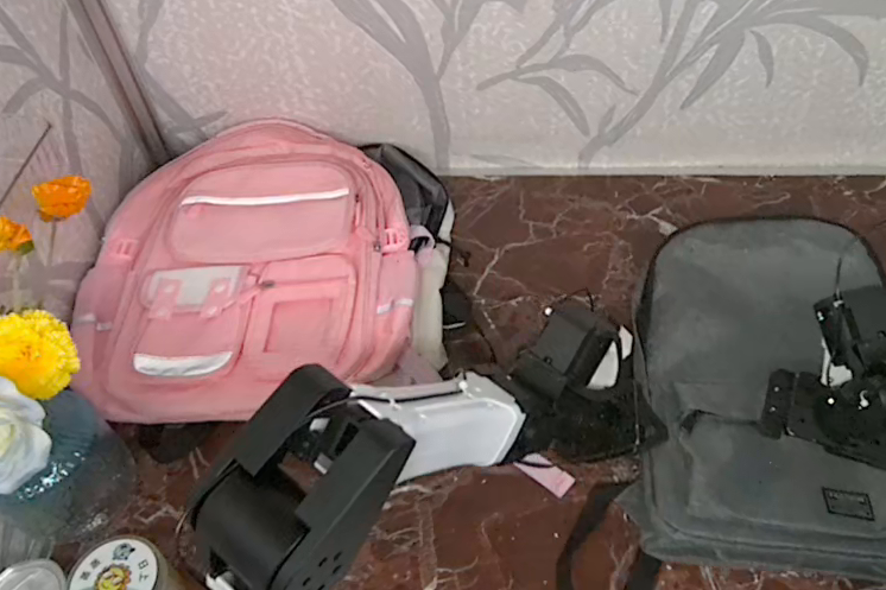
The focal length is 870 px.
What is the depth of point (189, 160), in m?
1.145
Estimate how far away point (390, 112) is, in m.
1.195
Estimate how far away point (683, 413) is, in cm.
94.9
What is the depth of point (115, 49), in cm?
108.7
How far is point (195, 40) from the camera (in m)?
1.104
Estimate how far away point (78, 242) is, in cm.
106.1
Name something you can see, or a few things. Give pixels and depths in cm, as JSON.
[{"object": "teal glass vase", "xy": [86, 480], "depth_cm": 95.2}, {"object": "yellow artificial flower", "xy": [33, 348], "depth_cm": 68.3}, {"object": "small orange artificial flower", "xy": [63, 195], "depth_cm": 75.1}]
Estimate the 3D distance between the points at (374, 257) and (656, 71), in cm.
43.8
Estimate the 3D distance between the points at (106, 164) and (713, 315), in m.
0.790
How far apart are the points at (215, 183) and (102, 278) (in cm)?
17.9
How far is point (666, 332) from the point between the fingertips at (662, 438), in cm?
13.5
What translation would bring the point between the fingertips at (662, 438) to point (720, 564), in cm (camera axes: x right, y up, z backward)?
5.1, -11.3, 5.9
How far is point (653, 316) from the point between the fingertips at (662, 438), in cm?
15.8
